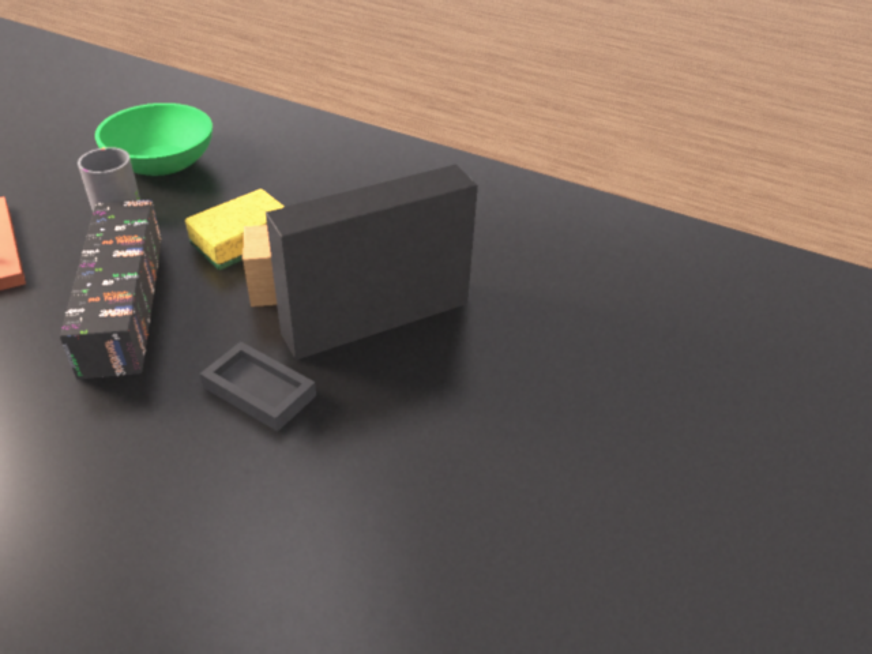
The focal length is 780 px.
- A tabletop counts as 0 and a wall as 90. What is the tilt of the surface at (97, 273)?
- 0 deg
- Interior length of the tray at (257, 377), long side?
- 7 centimetres
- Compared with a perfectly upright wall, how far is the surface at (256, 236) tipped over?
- 90 deg
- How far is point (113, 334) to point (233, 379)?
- 10 centimetres
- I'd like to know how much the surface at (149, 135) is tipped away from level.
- 41 deg
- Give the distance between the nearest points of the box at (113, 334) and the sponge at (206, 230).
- 3 centimetres
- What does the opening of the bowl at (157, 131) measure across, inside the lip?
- 12 centimetres
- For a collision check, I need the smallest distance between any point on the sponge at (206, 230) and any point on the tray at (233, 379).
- 12 centimetres
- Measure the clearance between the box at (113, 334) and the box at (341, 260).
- 12 centimetres
